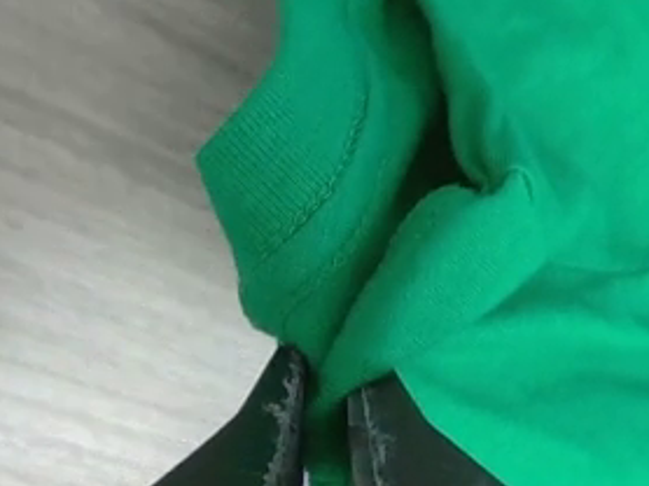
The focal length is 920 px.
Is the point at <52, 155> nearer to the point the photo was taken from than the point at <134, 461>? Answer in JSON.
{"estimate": true}

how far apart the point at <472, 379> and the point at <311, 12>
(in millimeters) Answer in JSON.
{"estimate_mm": 100}

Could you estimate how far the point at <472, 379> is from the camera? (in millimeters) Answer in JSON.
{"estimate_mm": 222}

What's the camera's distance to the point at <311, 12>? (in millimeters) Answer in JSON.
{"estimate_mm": 167}

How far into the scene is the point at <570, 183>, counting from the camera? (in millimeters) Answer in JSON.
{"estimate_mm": 213}

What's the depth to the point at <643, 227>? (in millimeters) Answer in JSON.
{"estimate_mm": 225}

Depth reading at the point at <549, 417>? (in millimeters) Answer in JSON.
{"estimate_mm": 235}

